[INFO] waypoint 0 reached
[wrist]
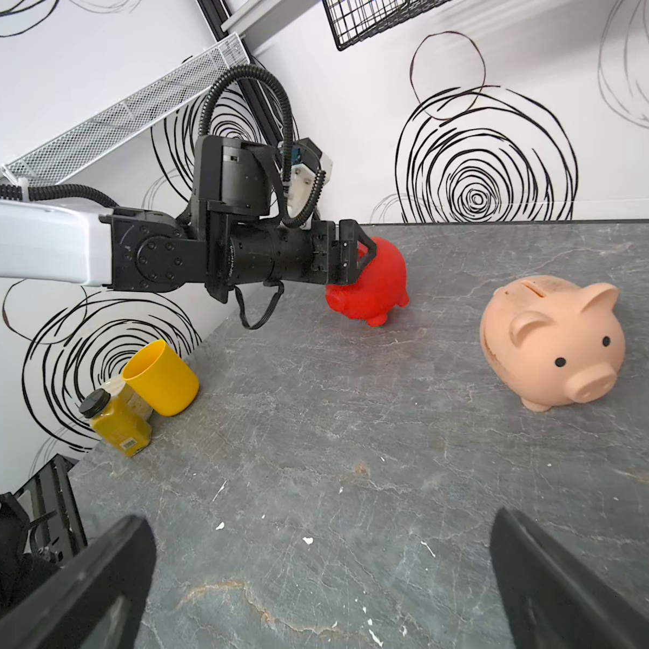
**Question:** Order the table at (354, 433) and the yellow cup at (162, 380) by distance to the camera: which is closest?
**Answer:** the table

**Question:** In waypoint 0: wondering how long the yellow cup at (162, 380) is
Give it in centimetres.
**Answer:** about 11.5 cm

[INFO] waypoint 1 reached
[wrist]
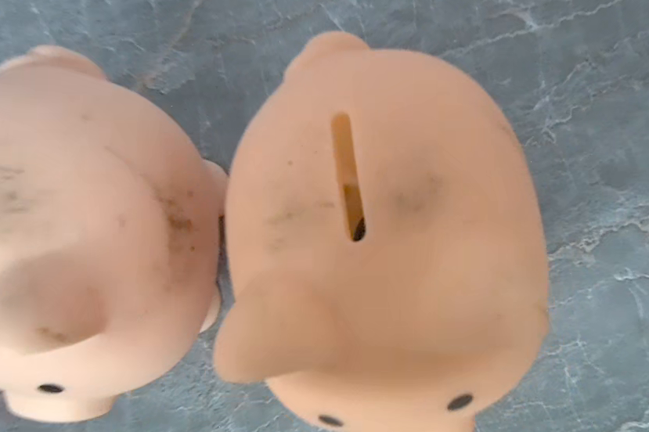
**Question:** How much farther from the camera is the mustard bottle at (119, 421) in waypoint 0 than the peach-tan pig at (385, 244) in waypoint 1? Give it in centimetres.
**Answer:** 41.3 cm

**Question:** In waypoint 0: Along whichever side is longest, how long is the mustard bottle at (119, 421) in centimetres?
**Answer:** about 11.0 cm

